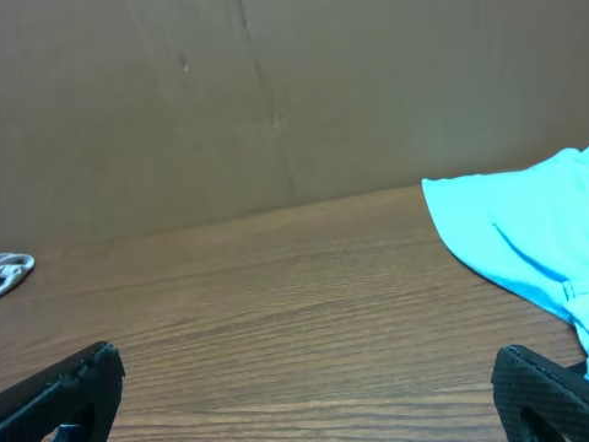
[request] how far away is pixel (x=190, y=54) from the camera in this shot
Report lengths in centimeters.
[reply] About 55.5 cm.
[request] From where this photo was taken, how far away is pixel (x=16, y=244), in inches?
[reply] About 29.2 in.
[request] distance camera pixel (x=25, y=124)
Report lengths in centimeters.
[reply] About 62.4 cm.
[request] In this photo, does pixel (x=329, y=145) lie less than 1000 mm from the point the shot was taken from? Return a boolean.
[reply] True
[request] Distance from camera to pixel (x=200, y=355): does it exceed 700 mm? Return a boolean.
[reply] False
